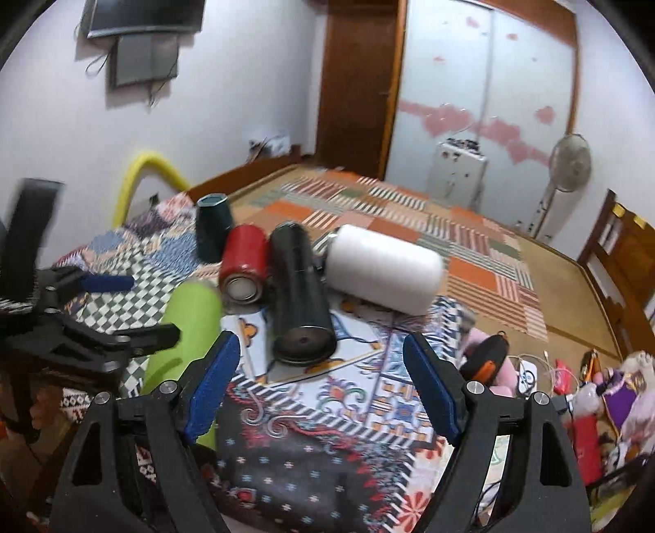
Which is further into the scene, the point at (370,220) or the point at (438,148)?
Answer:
As for the point at (370,220) and the point at (438,148), the farther away is the point at (438,148).
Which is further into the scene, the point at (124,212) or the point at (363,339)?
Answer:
As for the point at (124,212) and the point at (363,339), the farther away is the point at (124,212).
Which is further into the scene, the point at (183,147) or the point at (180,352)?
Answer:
As for the point at (183,147) and the point at (180,352), the farther away is the point at (183,147).
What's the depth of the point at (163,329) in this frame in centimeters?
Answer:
The distance between the lens and the point at (163,329) is 13.6 cm.
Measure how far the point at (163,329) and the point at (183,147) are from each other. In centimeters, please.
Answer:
The estimated distance from the point at (183,147) to the point at (163,329) is 157.6 cm.
